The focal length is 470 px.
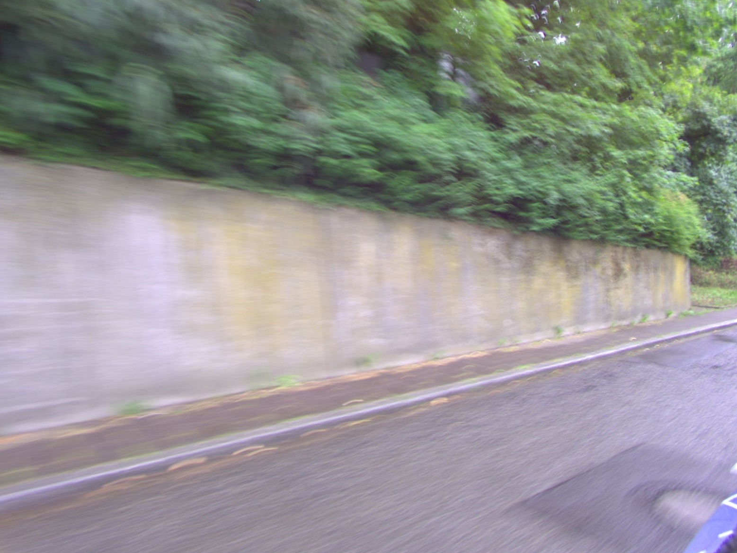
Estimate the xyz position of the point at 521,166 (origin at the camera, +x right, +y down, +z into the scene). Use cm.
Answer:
(268, -185, 827)

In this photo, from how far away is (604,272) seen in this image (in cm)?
1079

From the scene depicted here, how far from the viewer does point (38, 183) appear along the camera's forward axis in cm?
409

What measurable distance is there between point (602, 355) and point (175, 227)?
705 centimetres

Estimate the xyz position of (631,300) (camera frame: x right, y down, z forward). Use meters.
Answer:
(6.44, 0.57, 11.64)

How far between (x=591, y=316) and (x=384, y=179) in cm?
642

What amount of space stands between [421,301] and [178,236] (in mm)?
3647

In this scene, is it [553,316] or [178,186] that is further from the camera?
[553,316]

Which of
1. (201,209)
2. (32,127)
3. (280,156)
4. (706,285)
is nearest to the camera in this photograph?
(32,127)

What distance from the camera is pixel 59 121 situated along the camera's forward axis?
3.95 metres

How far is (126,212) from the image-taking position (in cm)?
455

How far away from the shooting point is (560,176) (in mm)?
8803

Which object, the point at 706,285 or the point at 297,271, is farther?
the point at 706,285

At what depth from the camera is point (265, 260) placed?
550 centimetres

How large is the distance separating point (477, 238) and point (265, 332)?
4121 millimetres

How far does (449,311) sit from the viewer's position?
7.53 meters

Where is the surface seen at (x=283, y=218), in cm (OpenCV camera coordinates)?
(-103, -68, 565)

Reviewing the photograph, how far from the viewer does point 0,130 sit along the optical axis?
3.95 m

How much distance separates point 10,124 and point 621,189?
412 inches

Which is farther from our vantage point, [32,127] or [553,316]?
[553,316]

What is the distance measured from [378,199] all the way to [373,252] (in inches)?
28.0

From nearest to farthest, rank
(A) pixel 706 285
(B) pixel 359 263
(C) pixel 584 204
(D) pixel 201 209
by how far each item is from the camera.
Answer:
(D) pixel 201 209, (B) pixel 359 263, (C) pixel 584 204, (A) pixel 706 285

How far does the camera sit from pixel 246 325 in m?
5.34
